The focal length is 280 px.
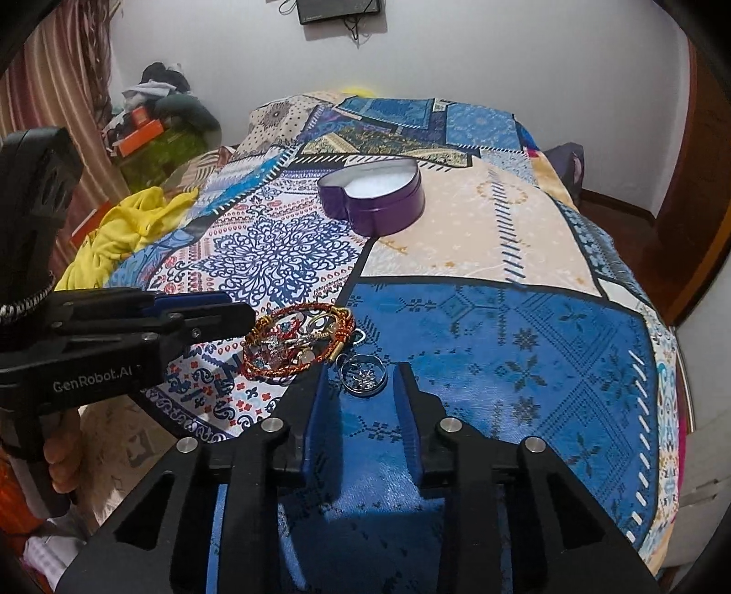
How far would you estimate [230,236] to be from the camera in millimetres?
251

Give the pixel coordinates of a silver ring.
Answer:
(364, 373)

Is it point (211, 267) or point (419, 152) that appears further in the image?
point (419, 152)

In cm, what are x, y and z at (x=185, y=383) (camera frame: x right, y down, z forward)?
(-9.9, 4.7, 13.8)

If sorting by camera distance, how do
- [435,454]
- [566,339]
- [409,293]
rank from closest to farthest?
[435,454], [566,339], [409,293]

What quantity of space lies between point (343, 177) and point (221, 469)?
26.7 centimetres

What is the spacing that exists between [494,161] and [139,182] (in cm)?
188.4

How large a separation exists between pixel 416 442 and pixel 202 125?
1.947 meters

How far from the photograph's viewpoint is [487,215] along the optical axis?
0.214 metres

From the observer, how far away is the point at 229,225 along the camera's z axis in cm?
25.7

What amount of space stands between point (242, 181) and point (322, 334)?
0.948 feet

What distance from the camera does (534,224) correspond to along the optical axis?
19.5cm

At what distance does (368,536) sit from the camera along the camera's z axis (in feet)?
0.243

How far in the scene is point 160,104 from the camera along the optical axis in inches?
39.93

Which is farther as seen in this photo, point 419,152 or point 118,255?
point 118,255

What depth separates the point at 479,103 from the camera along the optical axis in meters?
1.060

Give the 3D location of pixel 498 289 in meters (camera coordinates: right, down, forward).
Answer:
(0.082, -0.007, 0.149)

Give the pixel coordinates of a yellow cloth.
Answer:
(123, 232)

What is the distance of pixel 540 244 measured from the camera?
0.175m
